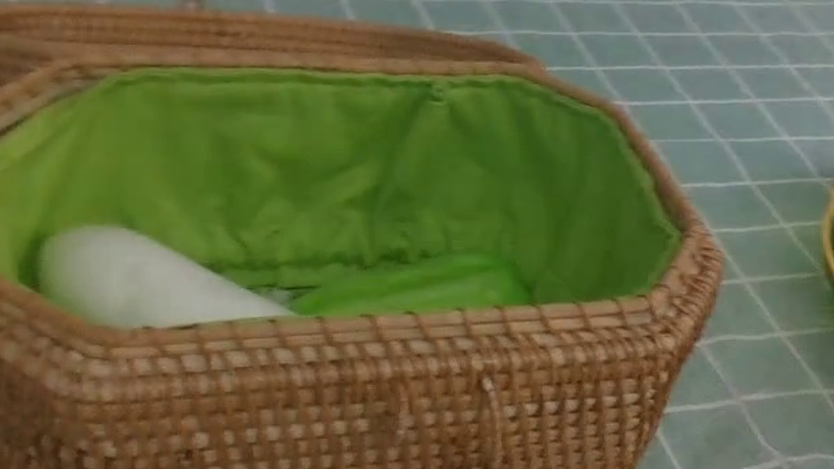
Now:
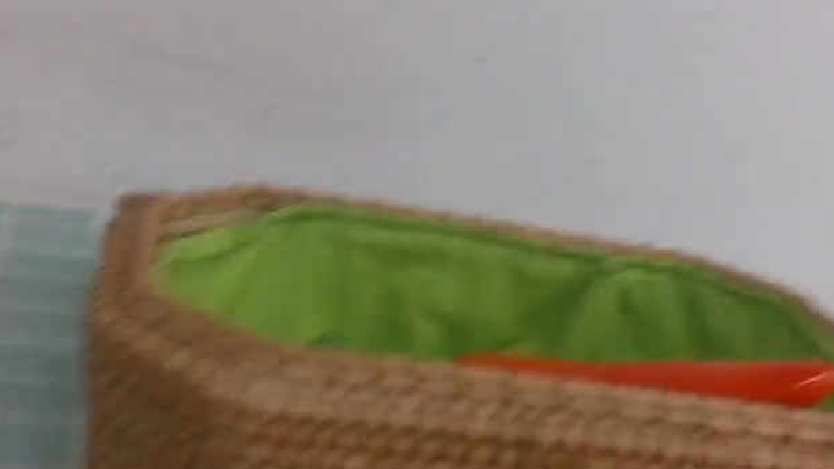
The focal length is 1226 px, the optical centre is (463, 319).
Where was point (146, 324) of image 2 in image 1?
out of view
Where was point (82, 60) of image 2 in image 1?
out of view
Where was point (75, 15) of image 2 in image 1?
out of view
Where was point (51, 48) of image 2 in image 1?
out of view
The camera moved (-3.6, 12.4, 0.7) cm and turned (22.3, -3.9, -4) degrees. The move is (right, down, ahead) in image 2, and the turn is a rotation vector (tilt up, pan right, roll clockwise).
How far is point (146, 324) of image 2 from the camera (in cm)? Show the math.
Same point in image 1: out of view, so can't triangulate
Depth ≈ 33.5 cm
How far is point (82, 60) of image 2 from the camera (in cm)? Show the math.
Same point in image 1: out of view, so can't triangulate
Depth ≈ 65.8 cm
